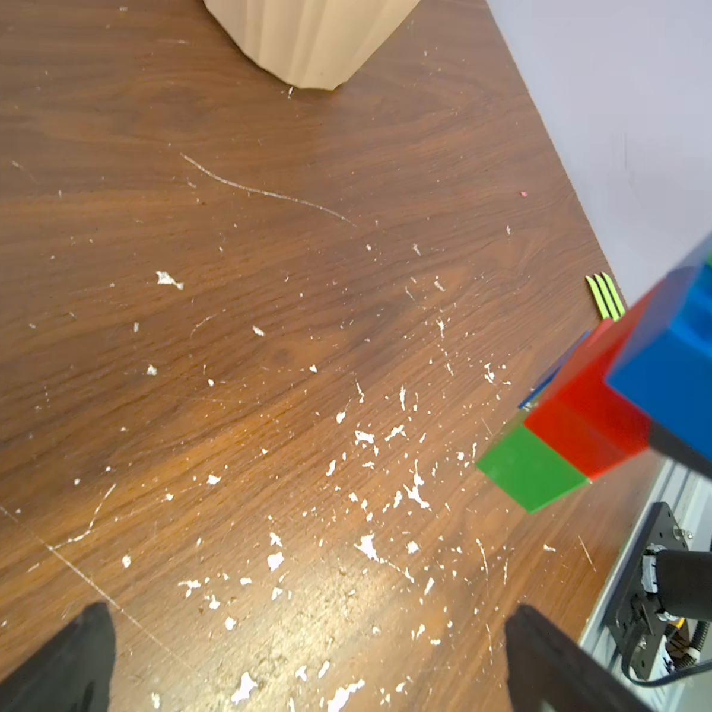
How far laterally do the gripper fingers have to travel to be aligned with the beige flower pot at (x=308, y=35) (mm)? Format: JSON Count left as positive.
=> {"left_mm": -2}
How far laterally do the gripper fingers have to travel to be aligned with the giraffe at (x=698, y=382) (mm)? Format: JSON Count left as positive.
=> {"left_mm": -83}
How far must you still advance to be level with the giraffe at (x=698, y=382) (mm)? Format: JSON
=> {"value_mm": 13}
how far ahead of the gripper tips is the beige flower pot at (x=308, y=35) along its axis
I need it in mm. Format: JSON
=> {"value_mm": 290}
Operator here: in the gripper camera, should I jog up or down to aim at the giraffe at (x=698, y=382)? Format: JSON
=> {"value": "up"}
